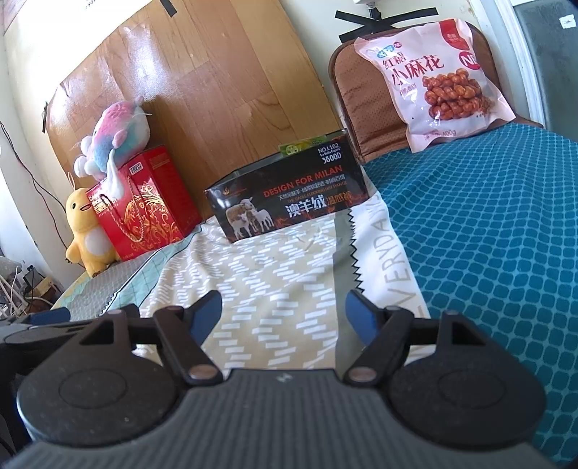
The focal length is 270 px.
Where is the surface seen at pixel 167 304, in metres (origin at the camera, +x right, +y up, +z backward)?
(-0.136, -0.083, -0.290)

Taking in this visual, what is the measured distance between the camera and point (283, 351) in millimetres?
167

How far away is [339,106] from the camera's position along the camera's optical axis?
47.3 cm

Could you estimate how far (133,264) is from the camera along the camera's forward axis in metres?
0.492

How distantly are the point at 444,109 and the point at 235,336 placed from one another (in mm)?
421

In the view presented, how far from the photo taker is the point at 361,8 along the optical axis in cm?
36.8

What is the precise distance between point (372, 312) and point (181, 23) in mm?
614

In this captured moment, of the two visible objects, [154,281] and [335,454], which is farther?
[154,281]

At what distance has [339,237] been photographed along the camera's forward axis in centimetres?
26.5

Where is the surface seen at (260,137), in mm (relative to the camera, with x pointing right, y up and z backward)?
(-46, 196, -519)

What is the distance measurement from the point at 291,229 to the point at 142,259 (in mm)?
350

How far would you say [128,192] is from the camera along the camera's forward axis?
1.612 ft

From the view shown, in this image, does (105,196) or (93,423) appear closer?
(93,423)

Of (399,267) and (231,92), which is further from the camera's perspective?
(231,92)

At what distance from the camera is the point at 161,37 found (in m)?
0.421

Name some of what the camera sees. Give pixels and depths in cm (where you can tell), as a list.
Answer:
- pastel plush toy (111, 135): 41.1 cm
- yellow plush duck (84, 231): 52.7 cm
- teal blanket (487, 235): 16.4 cm
- pink snack bag (438, 77): 32.0 cm
- red gift box (144, 203): 49.8 cm
- green snack packet (301, 145)

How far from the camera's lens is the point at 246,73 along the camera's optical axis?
0.447 metres

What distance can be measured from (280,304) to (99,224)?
1.862 ft
